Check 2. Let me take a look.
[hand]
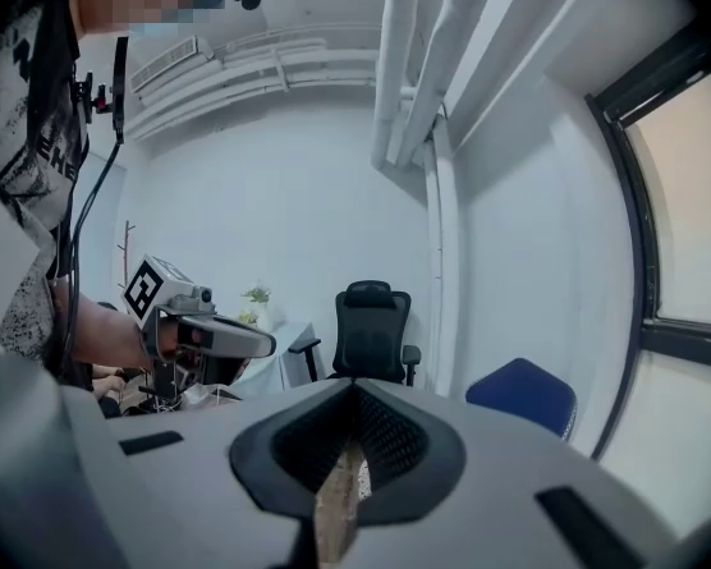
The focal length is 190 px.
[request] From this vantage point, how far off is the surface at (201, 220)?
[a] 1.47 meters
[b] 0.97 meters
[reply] [a]
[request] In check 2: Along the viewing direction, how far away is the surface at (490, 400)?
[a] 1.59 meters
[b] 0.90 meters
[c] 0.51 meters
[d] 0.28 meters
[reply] [c]
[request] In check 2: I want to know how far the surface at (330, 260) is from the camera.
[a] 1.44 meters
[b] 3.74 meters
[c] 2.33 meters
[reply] [a]
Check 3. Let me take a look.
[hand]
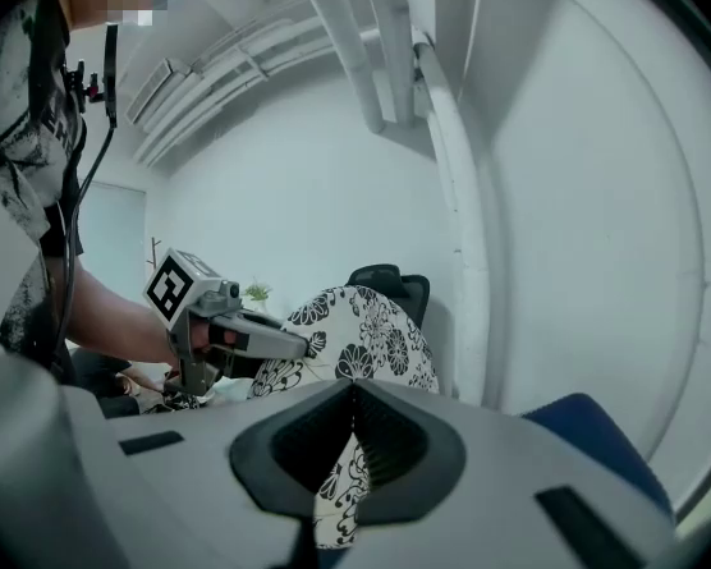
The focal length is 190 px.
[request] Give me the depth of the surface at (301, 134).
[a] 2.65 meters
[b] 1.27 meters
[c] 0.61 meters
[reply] [b]
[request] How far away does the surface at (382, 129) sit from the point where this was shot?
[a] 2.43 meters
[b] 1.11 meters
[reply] [b]
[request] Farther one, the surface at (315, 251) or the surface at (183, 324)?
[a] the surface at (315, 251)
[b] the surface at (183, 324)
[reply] [a]
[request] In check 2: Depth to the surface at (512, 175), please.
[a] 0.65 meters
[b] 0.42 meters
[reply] [a]
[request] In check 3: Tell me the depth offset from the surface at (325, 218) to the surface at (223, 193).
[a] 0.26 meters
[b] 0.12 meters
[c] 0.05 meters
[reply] [a]
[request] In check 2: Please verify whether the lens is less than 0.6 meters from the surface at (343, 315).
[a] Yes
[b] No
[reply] [b]
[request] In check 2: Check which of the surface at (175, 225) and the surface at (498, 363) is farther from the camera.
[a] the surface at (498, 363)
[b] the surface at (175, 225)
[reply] [b]
